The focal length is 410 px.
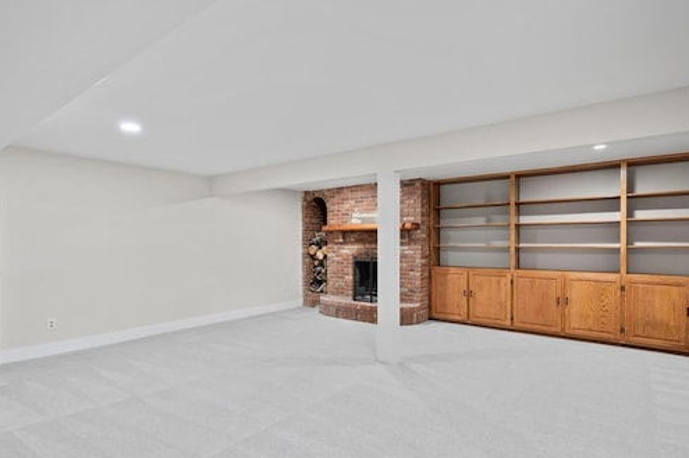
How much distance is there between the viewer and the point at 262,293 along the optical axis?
288 inches

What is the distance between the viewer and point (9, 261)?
14.2 ft

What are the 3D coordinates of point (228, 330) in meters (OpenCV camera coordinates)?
(-1.71, 1.50, 5.84)

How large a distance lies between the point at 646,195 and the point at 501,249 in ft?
6.22

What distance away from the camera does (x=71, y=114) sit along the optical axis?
11.1 ft

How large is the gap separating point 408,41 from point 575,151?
9.81 feet

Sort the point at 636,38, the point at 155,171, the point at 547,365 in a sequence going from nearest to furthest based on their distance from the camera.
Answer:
the point at 636,38 → the point at 547,365 → the point at 155,171

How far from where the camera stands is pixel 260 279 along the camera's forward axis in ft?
24.0

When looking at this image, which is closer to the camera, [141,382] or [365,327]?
[141,382]

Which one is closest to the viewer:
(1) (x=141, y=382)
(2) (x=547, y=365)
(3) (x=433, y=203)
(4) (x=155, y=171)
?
(1) (x=141, y=382)

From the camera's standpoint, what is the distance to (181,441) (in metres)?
2.55

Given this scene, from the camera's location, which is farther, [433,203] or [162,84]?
[433,203]

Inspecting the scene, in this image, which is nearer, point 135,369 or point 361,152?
point 135,369

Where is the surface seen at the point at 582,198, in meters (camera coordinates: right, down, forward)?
(3.16, -0.40, 5.62)

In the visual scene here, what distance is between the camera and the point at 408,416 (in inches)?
119

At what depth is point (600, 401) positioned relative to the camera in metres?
3.33

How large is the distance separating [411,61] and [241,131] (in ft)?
6.63

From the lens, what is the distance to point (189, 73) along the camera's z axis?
2.65 meters

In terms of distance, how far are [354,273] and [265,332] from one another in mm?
2279

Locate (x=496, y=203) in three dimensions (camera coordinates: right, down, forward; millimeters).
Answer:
(2234, -358, 6171)

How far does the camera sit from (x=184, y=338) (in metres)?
5.31

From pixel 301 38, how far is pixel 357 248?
5.50 meters

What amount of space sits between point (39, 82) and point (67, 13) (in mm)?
889
